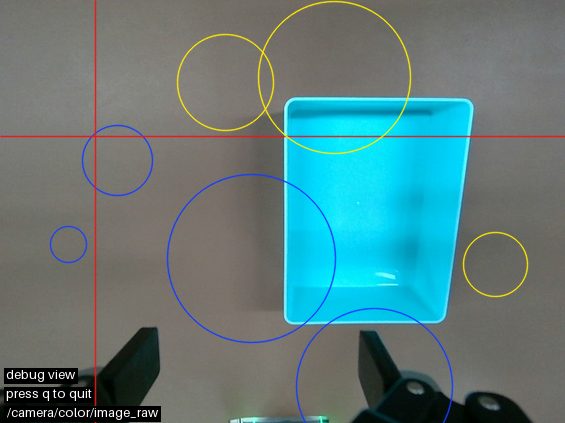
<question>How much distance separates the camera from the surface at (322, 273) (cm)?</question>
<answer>roughly 53.7 centimeters</answer>
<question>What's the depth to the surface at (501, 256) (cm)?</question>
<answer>roughly 52.7 centimeters</answer>
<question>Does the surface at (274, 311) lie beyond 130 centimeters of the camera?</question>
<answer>no</answer>
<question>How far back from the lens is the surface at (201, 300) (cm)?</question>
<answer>roughly 54.5 centimeters</answer>
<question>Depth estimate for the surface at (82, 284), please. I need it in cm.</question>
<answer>roughly 54.0 centimeters</answer>
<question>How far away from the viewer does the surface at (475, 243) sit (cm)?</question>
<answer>roughly 52.4 centimeters</answer>
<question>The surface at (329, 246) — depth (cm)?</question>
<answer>roughly 52.6 centimeters</answer>
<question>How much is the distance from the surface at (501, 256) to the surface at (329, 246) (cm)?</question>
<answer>roughly 26.9 centimeters</answer>
